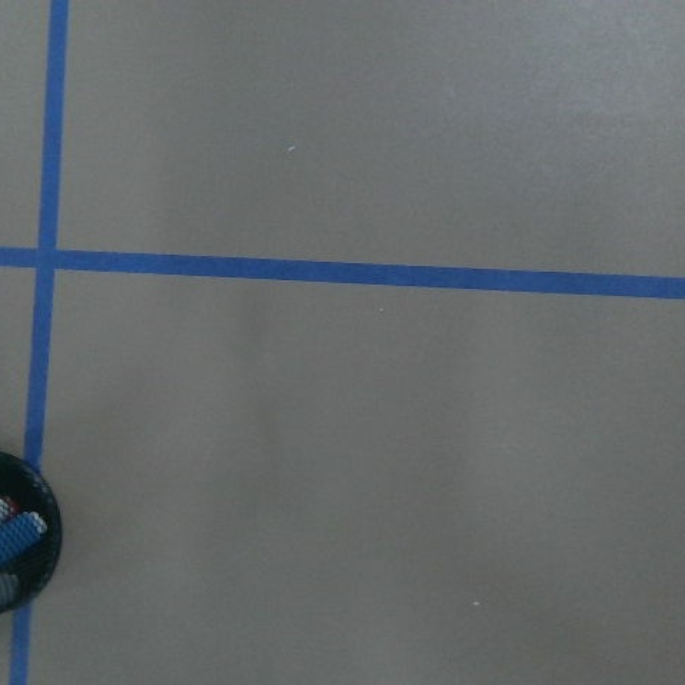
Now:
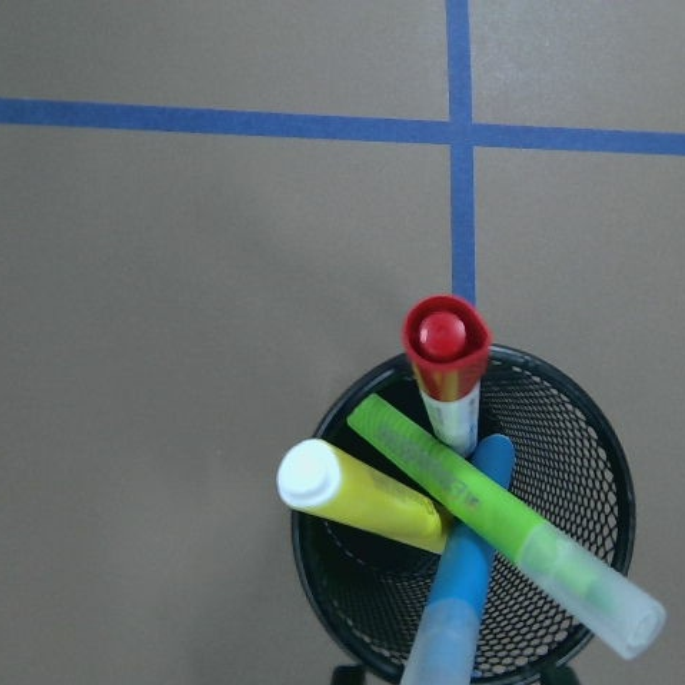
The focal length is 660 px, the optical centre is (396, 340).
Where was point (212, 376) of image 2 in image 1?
out of view
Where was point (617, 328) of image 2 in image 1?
[170, 428]
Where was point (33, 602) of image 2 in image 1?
out of view
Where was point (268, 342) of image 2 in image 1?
out of view
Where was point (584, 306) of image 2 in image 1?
[144, 408]
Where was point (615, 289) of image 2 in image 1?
[172, 395]
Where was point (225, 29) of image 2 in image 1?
out of view
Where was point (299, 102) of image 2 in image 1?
out of view
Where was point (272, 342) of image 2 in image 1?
out of view
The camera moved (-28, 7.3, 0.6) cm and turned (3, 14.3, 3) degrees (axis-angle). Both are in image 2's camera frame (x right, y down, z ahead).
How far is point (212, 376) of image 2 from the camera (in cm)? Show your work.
In image 1: out of view, so can't triangulate
Depth ≈ 25.6 cm
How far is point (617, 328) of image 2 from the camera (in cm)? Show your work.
In image 1: (170, 428)
Lens distortion: small
Without the rotation = (170, 428) rotated by (-3, -14.3, -3) degrees = (-32, 496)
Disparity in x = -32 - 617 = -649 px
Pixels from centre = -32 - 396 = -428 px
Depth = (focal length * move right - pixels from centre * move ahead) / disparity = (660 * (-28) - (-428) * 0.6) / (-649) = (-18480 - (-256.8)) / (-649) = -18223.2 / (-649) = 28.1 cm
